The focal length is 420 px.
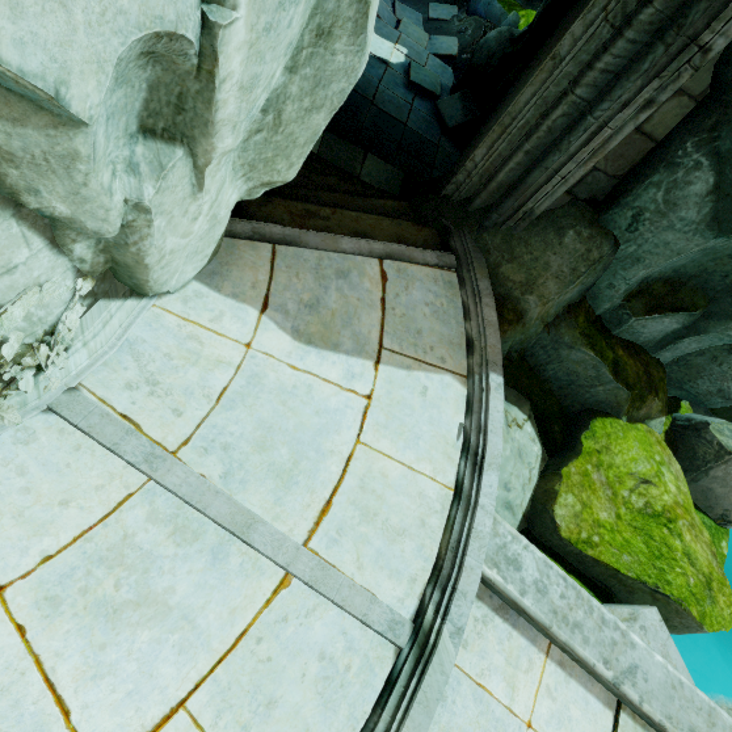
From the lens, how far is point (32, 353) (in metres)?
2.95

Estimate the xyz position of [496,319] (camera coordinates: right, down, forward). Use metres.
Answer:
(1.81, -0.65, 5.86)

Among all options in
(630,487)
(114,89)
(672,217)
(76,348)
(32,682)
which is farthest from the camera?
(630,487)

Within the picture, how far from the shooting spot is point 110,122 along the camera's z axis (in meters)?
2.18

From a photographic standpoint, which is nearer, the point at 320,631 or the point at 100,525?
the point at 100,525

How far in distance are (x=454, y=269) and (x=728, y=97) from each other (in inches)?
128

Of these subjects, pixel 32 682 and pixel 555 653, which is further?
pixel 555 653

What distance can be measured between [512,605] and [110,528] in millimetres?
3918

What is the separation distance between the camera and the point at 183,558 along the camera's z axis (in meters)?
3.37

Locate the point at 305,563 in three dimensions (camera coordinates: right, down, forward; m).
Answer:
(-0.55, 1.76, 3.71)

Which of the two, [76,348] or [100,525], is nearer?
[100,525]

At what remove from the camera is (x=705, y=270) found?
597 centimetres

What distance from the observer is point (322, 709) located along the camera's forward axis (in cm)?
337

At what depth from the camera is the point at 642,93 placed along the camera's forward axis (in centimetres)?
438

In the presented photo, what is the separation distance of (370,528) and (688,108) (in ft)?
18.0

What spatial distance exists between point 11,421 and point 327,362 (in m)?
2.76

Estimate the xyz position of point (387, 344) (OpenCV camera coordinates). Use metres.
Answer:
(0.26, -0.26, 5.12)

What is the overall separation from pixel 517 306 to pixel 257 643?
5275 millimetres

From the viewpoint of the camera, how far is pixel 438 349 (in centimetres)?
544

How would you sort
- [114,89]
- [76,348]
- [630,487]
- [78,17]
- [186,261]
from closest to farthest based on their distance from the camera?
1. [78,17]
2. [114,89]
3. [76,348]
4. [186,261]
5. [630,487]

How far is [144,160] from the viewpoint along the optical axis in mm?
2524

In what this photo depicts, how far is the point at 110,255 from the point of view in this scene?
3.20 meters

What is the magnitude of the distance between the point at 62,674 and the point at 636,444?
24.2ft
